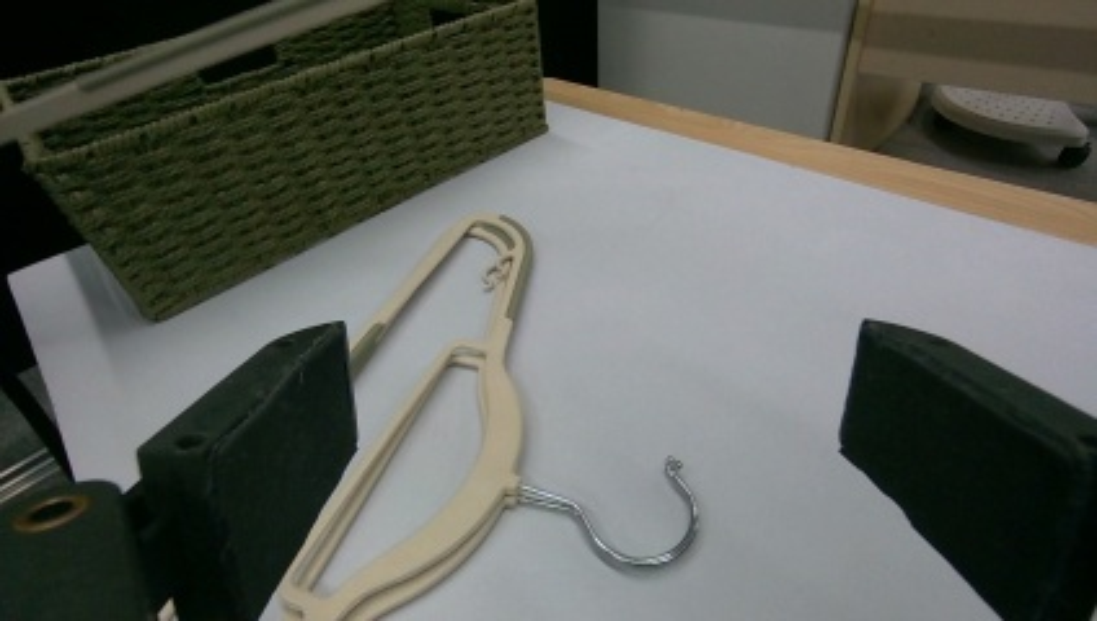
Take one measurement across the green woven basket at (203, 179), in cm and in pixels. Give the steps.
Real size ~ 36.8 cm
Edge pixels: (84, 232), (539, 60)
Size in the image = sqrt((539 - 84)**2 + (232 - 60)**2) = 486 px
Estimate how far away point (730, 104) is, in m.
1.57
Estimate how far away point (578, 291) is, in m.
0.36
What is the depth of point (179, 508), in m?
0.06
